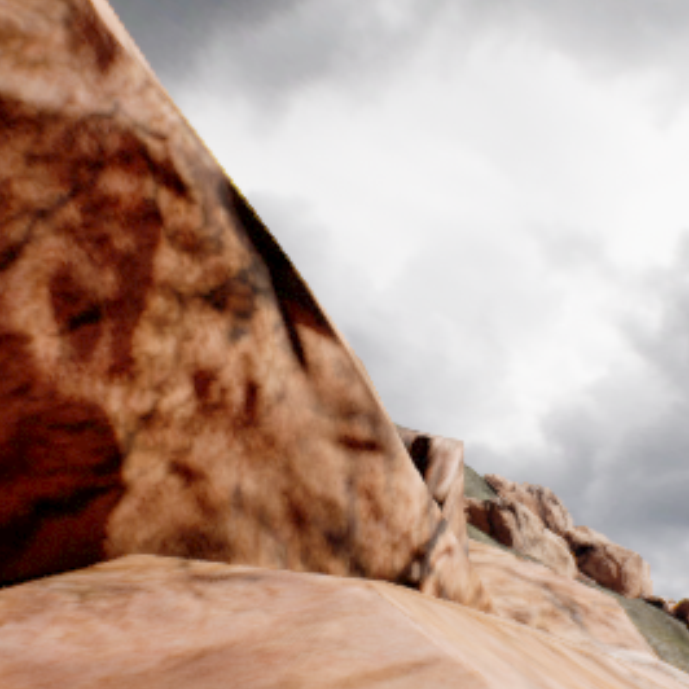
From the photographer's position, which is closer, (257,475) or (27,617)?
(27,617)

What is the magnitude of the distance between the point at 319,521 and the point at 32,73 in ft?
14.4

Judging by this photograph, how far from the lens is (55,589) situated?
231 inches

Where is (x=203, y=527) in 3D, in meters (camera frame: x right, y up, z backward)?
(-1.13, -1.55, -6.94)

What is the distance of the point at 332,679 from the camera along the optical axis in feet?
12.1

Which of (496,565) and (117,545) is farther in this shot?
(496,565)

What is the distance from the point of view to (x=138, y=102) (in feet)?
24.0

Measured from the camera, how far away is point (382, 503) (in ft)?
28.1

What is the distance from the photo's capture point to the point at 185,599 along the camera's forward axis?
17.6ft

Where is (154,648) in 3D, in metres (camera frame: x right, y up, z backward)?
(-1.03, -1.71, -4.61)

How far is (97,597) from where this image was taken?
18.4 ft

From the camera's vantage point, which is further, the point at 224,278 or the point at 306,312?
the point at 306,312

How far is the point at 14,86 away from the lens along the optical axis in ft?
21.9

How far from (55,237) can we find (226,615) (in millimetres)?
3288

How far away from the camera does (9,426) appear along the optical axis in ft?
20.9

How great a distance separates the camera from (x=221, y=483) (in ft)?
23.5

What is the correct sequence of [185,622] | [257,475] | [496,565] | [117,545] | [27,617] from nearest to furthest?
[185,622] → [27,617] → [117,545] → [257,475] → [496,565]

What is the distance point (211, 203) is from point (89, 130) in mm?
1203

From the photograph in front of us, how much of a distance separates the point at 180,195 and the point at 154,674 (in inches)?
176

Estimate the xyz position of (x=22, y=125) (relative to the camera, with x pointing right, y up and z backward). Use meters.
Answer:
(-2.33, 1.57, -6.66)

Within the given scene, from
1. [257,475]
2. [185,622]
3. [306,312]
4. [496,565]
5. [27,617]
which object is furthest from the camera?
[496,565]

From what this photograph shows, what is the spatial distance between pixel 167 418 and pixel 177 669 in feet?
10.0

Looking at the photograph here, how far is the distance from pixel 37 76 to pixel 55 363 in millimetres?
2164
